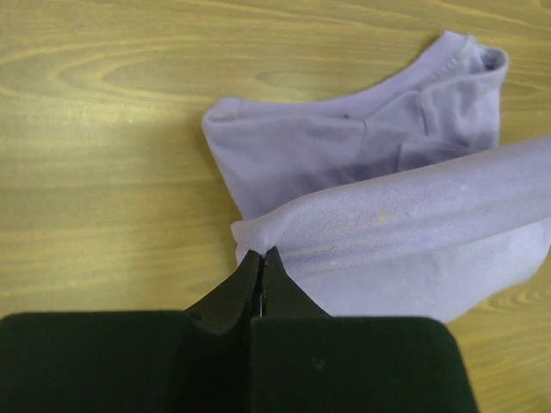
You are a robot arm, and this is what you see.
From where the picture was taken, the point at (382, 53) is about 25.0 cm away.
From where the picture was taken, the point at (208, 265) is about 24.6 cm away.
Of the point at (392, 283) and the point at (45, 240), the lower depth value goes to the point at (45, 240).
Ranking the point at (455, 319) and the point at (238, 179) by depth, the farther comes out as the point at (455, 319).
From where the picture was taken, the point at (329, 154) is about 24.7 cm away.
